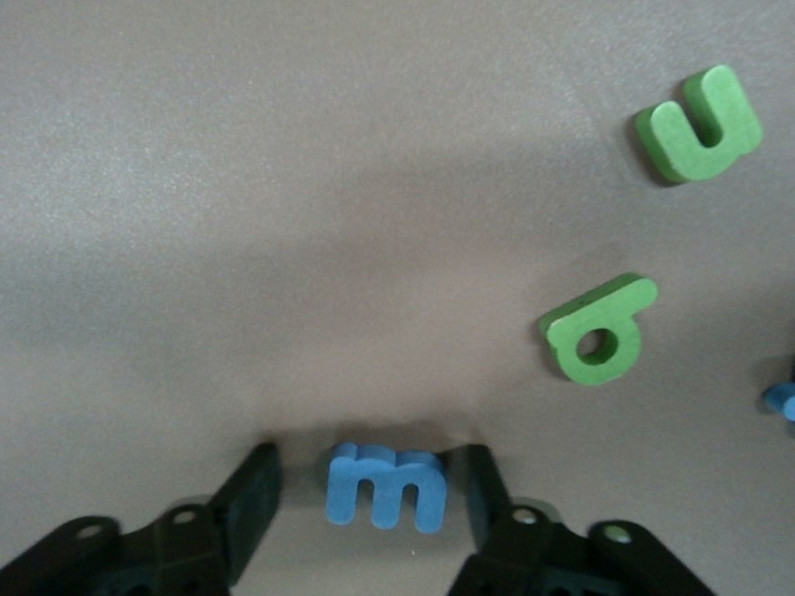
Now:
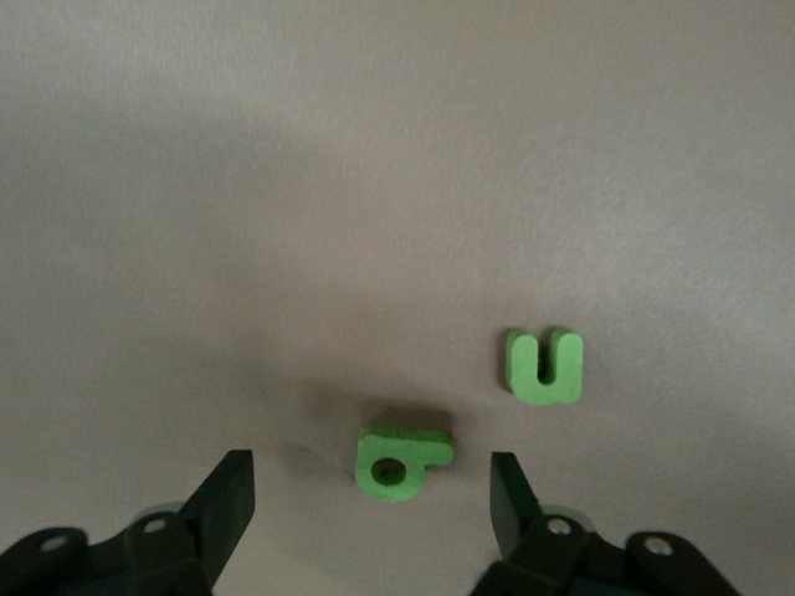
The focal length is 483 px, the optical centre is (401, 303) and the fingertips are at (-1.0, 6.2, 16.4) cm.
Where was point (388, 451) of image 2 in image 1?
[583, 325]
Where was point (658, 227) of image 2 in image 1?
out of view
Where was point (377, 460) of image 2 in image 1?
[577, 341]
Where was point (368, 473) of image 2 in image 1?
[576, 361]
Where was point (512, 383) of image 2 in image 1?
[674, 168]
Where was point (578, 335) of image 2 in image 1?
[721, 64]
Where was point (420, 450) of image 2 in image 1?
[616, 303]
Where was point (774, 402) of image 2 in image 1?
out of view
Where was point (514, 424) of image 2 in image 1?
[701, 214]
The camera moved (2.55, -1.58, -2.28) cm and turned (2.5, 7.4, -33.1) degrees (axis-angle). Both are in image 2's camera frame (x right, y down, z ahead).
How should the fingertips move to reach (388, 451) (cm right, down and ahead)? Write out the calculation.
Same point in image 1: (583, 325)
Lens distortion: small
Without the rotation = (583, 325) rotated by (-2.5, -7.4, 33.1) degrees = (473, 420)
Parallax in x = 473 − 388 = 85 px
Pixels from centre = 473 − 401 = 72 px
Depth = (focal length × move right − pixels from centre × move ahead) / parallax = (483 × 2.55 − 72 × (-2.28)) / 85 = (1231.65 − (-164.16)) / 85 = 1395.81 / 85 = 16.4 cm
Right of the camera = (x − centre x) × depth / focal length = (388 − 401) × 16.4 / 483 = -0.4 cm
Down from the camera = (y − centre y) × depth / focal length = (451 − 303) × 16.4 / 483 = 5.0 cm
From the fingertips = (right, down, depth) − fingertips = (-0.4, 5.0, 16.4) − (-1.0, 6.2, 16.4) = (0.6, -1.2, 0.0) cm
Between the fingers? maybe
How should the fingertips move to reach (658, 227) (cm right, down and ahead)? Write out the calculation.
Same point in image 1: out of view, so can't triangulate
Estimated depth ≈ 15.4 cm
Right of the camera = (x − centre x) × depth / focal length = (658 − 401) × 15.4 / 483 = 8.2 cm
Down from the camera = (y − centre y) × depth / focal length = (227 − 303) × 15.4 / 483 = -2.4 cm
From the fingertips = (right, down, depth) − fingertips = (8.2, -2.4, 15.4) − (-1.0, 6.2, 16.4) = (9.2, -8.6, -1.0) cm
Between the fingers? no
